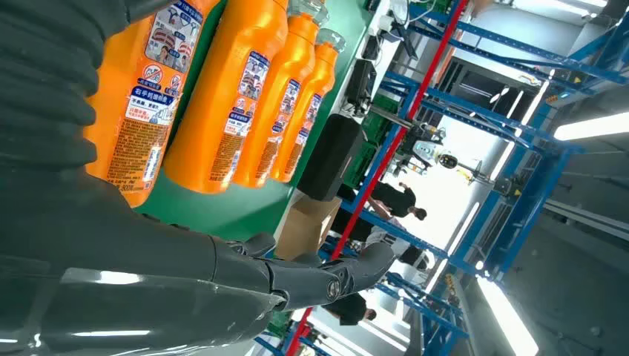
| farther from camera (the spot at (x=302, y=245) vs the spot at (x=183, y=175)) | The spot at (x=302, y=245) |
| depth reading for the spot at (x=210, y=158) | 38.2 cm |
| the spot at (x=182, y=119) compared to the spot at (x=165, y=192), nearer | The spot at (x=182, y=119) |
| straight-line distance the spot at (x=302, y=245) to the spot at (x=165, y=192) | 68.4 cm |
